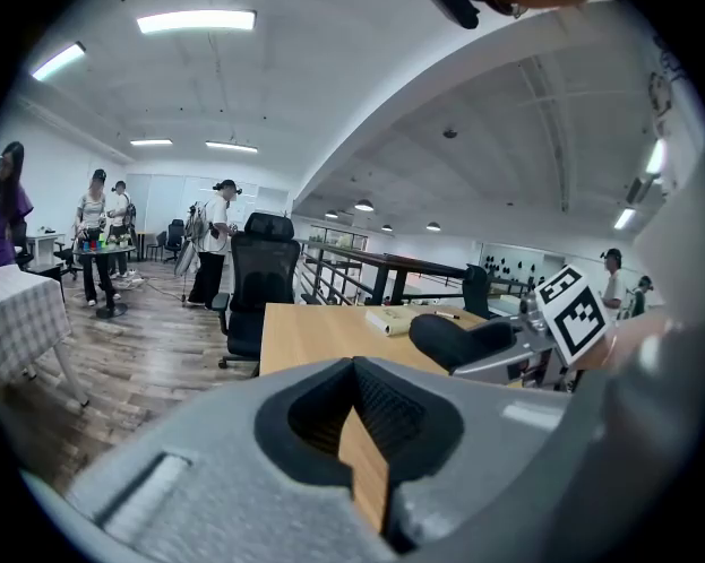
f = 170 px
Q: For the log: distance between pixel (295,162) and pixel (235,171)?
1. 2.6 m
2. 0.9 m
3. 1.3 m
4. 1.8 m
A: 4.
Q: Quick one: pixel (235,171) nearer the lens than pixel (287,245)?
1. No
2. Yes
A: 1.
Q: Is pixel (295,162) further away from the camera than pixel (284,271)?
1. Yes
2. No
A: 1.
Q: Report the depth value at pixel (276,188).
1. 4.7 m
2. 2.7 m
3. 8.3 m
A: 1.
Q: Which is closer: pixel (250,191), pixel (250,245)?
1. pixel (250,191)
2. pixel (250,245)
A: 2.
